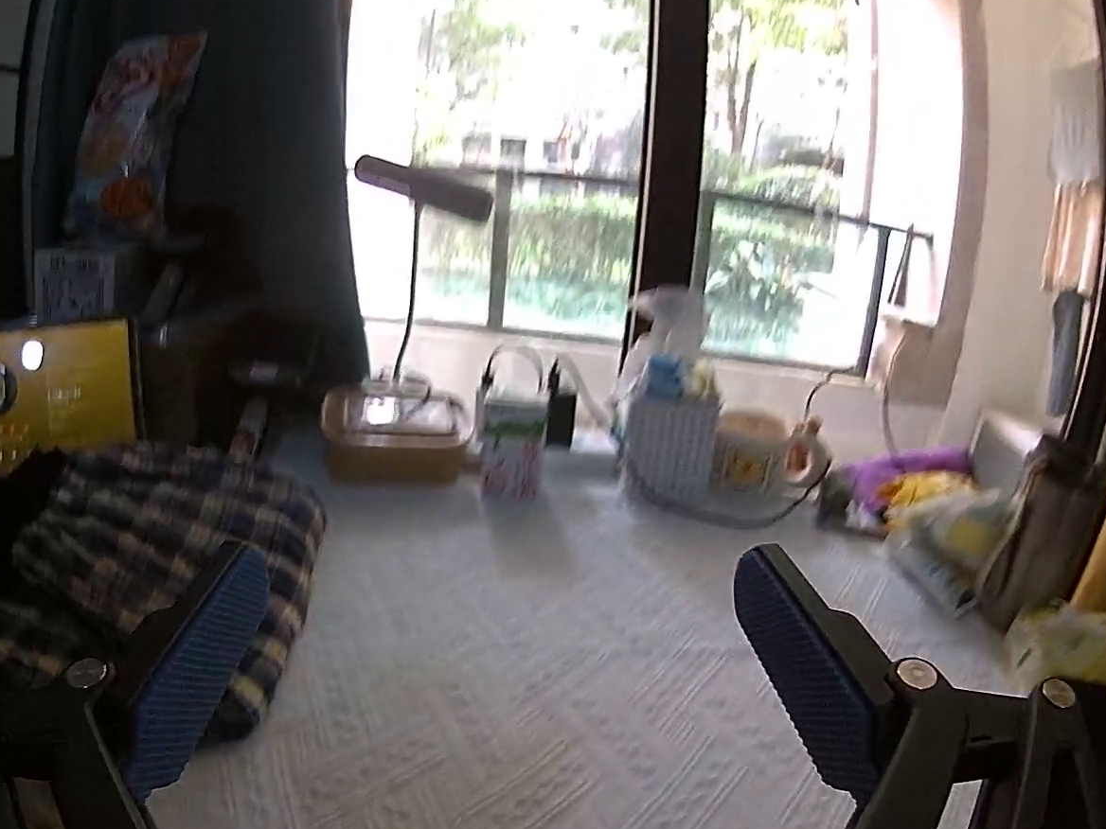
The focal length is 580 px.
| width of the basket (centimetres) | 9.8 |
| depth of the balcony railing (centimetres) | 204.1 |
